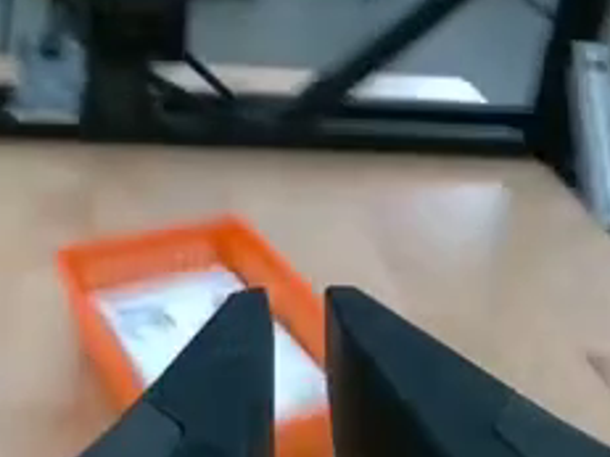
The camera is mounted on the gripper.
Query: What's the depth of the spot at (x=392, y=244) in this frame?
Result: 59.0 cm
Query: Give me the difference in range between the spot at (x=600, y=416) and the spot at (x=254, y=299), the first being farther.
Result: 36.7 cm
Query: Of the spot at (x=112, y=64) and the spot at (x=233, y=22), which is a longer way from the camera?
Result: the spot at (x=233, y=22)
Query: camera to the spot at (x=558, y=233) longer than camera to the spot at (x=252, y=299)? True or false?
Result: true
